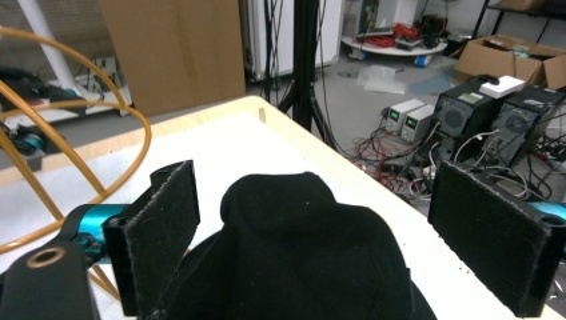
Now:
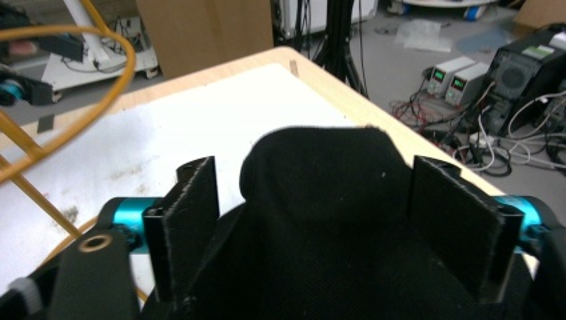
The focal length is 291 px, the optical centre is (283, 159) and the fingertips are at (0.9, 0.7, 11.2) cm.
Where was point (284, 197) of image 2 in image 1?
[248, 218]
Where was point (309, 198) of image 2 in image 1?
[262, 218]
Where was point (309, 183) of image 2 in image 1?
[262, 210]
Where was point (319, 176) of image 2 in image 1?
[269, 204]
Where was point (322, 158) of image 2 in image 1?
[272, 193]
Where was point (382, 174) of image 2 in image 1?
[307, 202]
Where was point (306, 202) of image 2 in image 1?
[260, 221]
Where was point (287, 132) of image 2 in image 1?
[251, 178]
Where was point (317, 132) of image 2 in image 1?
[269, 177]
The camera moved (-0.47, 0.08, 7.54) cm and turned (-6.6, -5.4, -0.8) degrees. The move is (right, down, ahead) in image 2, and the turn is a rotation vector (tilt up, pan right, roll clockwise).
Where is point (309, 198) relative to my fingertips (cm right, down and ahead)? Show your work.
Match in image 1: (262, 218)
Lens distortion: small
Corrected for the turn = (262, 218) rotated by (6.6, 5.4, 0.8) degrees = (289, 184)
Shift in x = 289 - 309 = -20 px
Pixels from centre = 289 - 283 = 6 px
Depth = (focal length * move right - pixels from centre * move ahead) / shift = (291 * (-0.47) - 6 * 7.54) / (-20) = (-136.77 - 45.24) / (-20) = -182.01 / (-20) = 9.1 cm
Right of the camera = (x - centre x) * depth / focal length = (309 - 283) * 9.1 / 291 = 0.8 cm
Down from the camera = (y - centre y) * depth / focal length = (198 - 159) * 9.1 / 291 = 1.2 cm
From the fingertips = (right, down, depth) - fingertips = (0.8, 1.2, 9.1) - (0.9, 0.7, 11.2) = (-0.1, 0.5, -2.1) cm
Between the fingers? yes
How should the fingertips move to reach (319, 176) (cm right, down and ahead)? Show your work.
Match in image 1: (269, 204)
Lens distortion: small
Corrected for the turn = (269, 204) rotated by (6.6, 5.4, 0.8) degrees = (296, 170)
Shift in x = 296 - 319 = -23 px
Pixels from centre = 296 - 283 = 13 px
Depth = (focal length * move right - pixels from centre * move ahead) / shift = (291 * (-0.47) - 13 * 7.54) / (-23) = (-136.77 - 98.02) / (-23) = -234.79 / (-23) = 10.2 cm
Right of the camera = (x - centre x) * depth / focal length = (319 - 283) * 10.2 / 291 = 1.3 cm
Down from the camera = (y - centre y) * depth / focal length = (176 - 159) * 10.2 / 291 = 0.6 cm
From the fingertips = (right, down, depth) - fingertips = (1.3, 0.6, 10.2) - (0.9, 0.7, 11.2) = (0.4, -0.1, -1.0) cm
Between the fingers? yes
